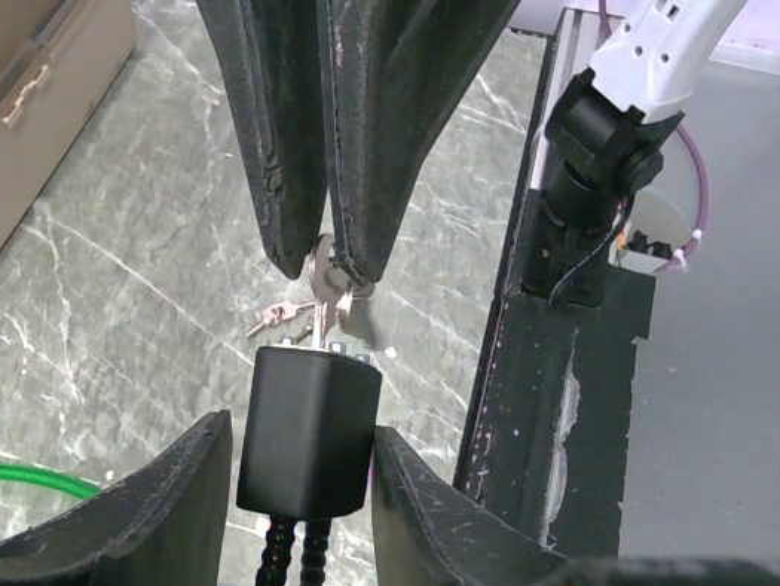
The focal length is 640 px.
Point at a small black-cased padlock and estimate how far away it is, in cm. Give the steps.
Position in the image: (317, 387)
Edge pixels: (297, 517), (321, 351)
Span in pixels = √((321 − 297)² + (517 − 351)²) = 168 px
Physical span ≈ 3.0 cm
Depth = focal length × physical span / span in pixels = 640 × 3.0 / 168 = 11.4 cm
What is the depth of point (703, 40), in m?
0.406
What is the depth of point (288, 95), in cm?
11.9
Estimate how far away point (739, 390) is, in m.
0.522
